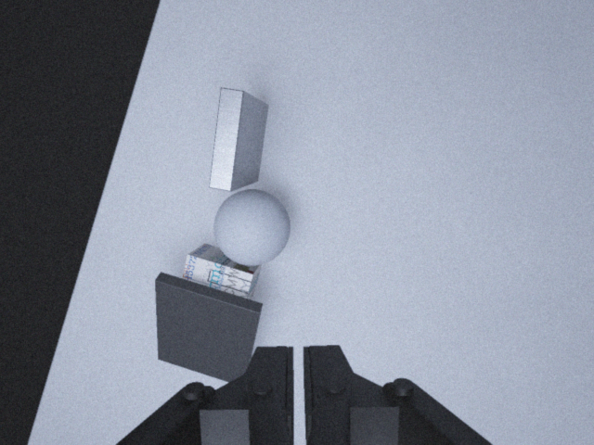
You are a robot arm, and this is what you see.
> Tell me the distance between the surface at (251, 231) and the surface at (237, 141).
3.0 inches
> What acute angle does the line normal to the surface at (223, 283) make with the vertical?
0 degrees
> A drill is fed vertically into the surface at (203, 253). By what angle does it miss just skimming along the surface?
0 degrees
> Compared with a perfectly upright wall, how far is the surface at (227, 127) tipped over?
90 degrees
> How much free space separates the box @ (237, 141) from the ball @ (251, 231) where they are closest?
0.2 inches
